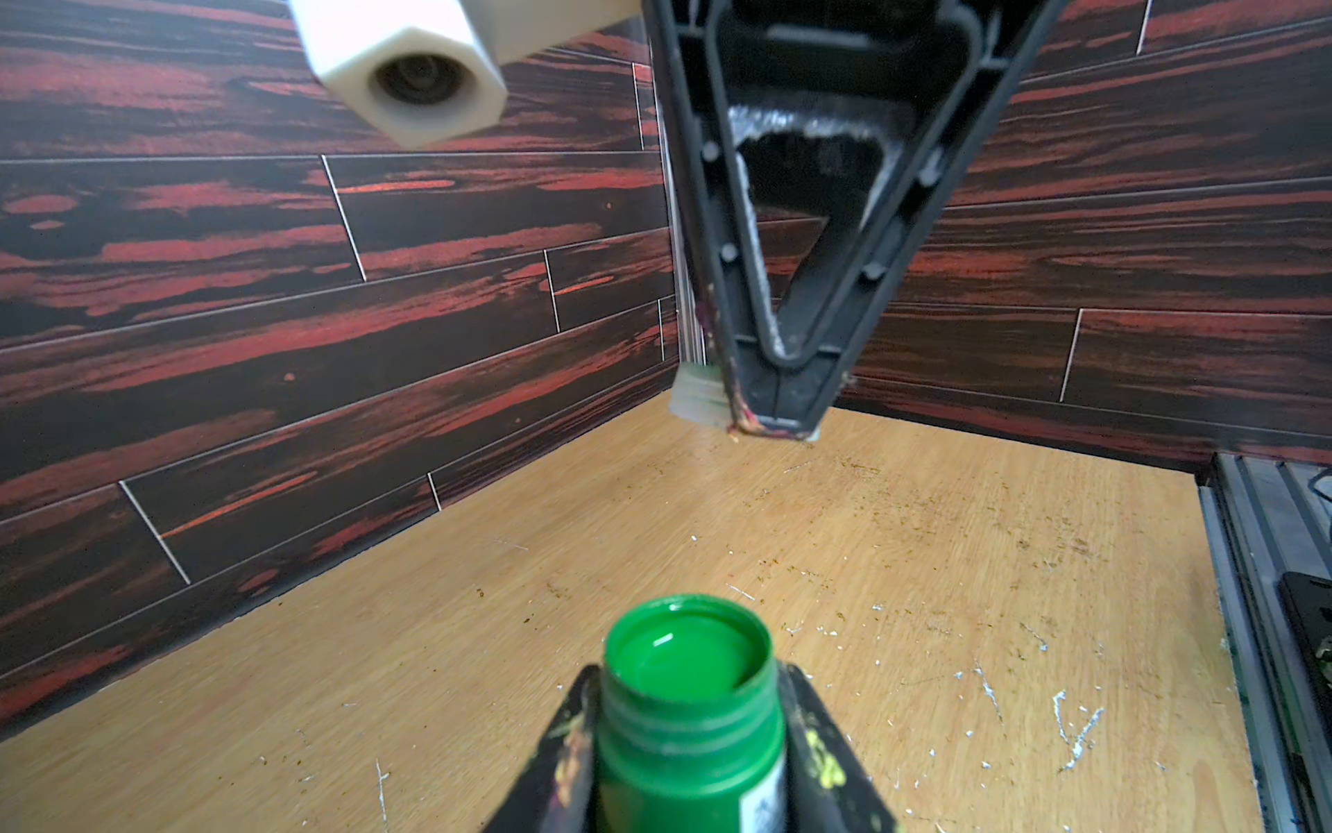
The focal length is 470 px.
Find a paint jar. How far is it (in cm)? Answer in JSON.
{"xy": [677, 765], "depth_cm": 6.1}
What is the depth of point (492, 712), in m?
0.333
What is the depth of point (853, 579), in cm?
40.7
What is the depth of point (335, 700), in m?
0.355
